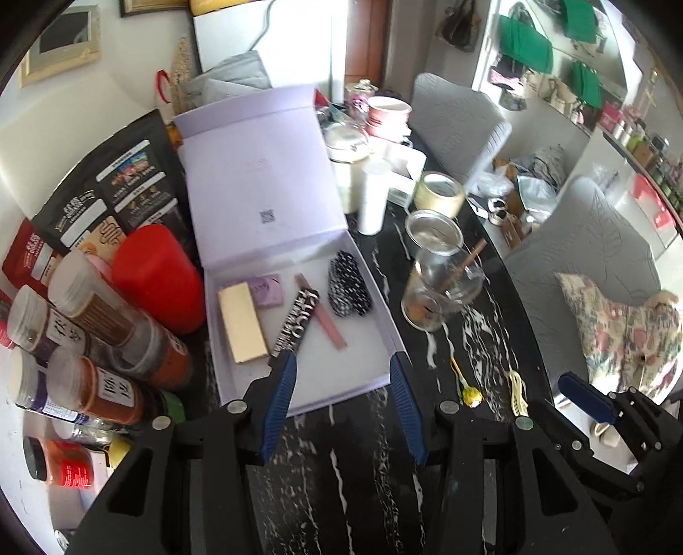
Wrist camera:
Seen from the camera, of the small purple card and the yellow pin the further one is the small purple card.
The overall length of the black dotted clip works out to 8.8 cm.
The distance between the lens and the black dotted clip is 36.0 cm.
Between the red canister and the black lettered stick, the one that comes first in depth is the red canister.
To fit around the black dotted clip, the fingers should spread 5.4 cm.
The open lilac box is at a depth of 33.5 cm.
